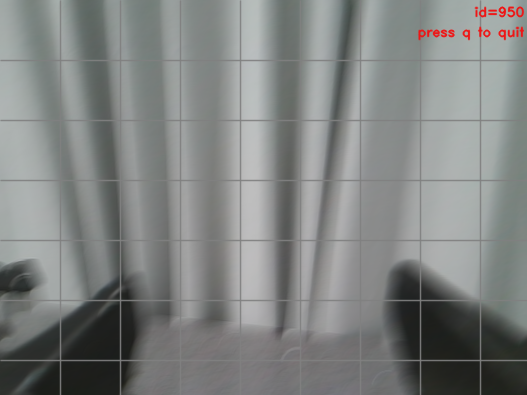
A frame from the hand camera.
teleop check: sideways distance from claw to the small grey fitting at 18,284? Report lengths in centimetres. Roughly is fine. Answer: 23 centimeters to the left
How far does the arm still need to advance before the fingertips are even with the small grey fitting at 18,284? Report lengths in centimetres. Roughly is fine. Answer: 23 centimeters
